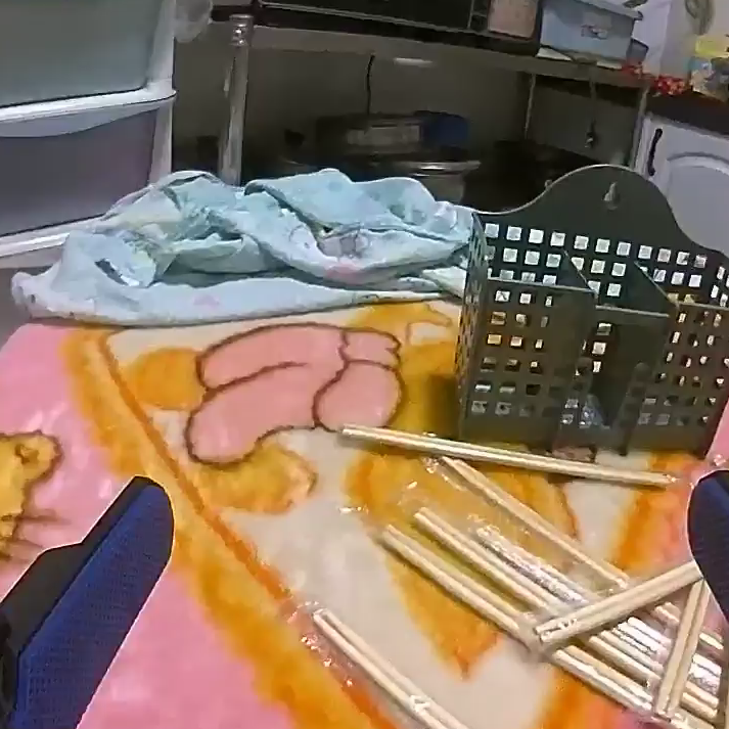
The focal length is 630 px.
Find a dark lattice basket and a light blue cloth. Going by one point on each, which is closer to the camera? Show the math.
Dark lattice basket: at (605, 331), depth ≈ 35.4 cm
Light blue cloth: at (196, 248), depth ≈ 48.5 cm
Comparison: 35.4 < 48.5
Closer: dark lattice basket
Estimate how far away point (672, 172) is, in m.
1.53
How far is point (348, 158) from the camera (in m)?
1.10
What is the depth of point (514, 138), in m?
1.75
